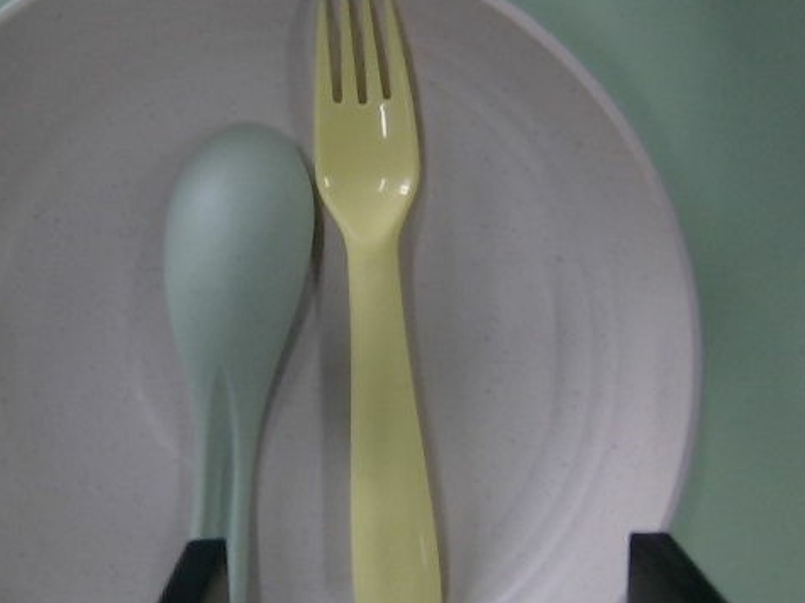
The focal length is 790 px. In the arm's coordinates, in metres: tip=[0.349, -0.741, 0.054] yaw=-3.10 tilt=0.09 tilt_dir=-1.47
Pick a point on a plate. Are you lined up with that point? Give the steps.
Plate: at (24, 381)
Spot straight below the gripper: (415, 508)
Gap right in the picture ~ -0.101 m
Gap up in the picture ~ 0.033 m
Picture right, in the arm's axes = (cos(yaw), sin(yaw)) = (cos(-3.10), sin(-3.10)) = (-0.999, -0.042)
Picture up, in the arm's axes = (-sin(yaw), cos(yaw)) = (0.042, -0.999)
Move = gap right * picture right + gap up * picture up = -0.101 * (-0.999, -0.042) + 0.033 * (0.042, -0.999) = (0.102, -0.029) m
Target = tip + move = (0.349, -0.741) + (0.102, -0.029) = (0.451, -0.770) m
Distance to move = sqrt(0.102**2 + (-0.029)**2) = 0.106 m
Lined up (within 0.02 m)? 0.106 >= 0.02, so no
